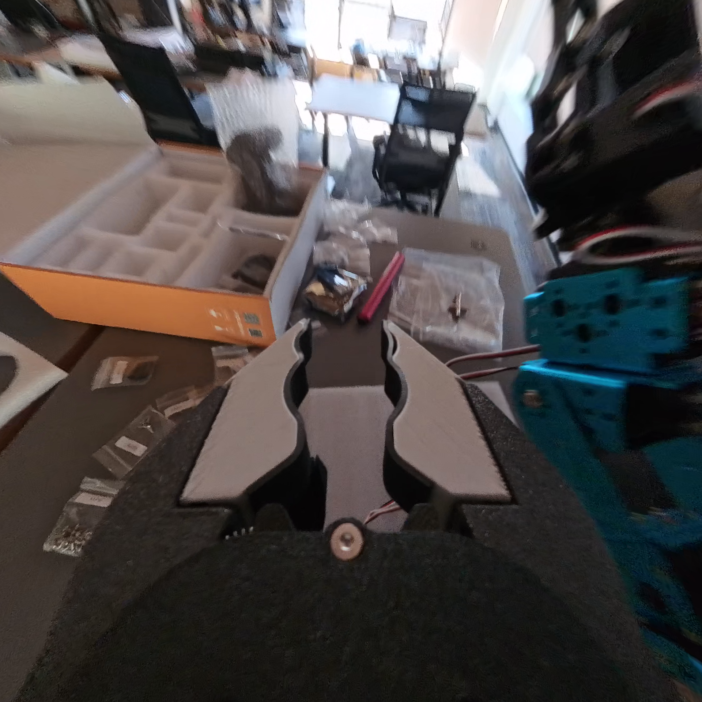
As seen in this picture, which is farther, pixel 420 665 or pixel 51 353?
pixel 51 353

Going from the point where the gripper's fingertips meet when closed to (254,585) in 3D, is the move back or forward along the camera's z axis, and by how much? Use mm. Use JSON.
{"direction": "back", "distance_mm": 107}

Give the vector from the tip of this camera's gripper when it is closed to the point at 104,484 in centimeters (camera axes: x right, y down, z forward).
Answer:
(-22.6, 13.6, 11.7)

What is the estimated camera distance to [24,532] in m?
0.246

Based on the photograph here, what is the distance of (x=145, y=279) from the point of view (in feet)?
1.087

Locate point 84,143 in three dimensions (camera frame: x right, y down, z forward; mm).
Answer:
(-459, -357, 507)

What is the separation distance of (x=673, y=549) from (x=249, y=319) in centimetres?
33.3

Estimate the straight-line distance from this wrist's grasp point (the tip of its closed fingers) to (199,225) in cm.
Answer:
36.0

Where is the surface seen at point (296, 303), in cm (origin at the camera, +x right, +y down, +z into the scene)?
(-7.8, -6.9, 42.6)

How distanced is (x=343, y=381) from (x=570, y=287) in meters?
0.269

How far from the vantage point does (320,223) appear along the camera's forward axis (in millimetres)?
528

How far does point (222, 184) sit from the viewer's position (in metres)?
0.466

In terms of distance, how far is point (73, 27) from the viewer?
11.922 ft

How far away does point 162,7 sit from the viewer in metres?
3.042

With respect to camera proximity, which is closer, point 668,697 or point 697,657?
point 668,697

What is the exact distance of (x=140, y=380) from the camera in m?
0.332

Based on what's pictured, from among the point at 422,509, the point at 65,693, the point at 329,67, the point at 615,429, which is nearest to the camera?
the point at 65,693

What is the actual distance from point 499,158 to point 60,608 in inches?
186.36

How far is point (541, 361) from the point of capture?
0.131 m

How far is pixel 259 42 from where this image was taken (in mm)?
3121

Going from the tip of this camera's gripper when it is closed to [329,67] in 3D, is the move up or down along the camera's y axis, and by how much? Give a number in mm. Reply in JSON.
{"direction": "up", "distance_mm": 3740}

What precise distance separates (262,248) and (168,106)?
2089mm

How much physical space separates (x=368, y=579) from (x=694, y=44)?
17.8 centimetres

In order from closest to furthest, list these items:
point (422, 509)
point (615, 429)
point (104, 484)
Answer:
point (422, 509)
point (615, 429)
point (104, 484)

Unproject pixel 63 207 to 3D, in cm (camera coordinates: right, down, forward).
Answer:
(-36.6, -18.2, 37.5)

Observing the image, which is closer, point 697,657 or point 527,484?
point 527,484

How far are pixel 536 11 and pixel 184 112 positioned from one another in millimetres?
4745
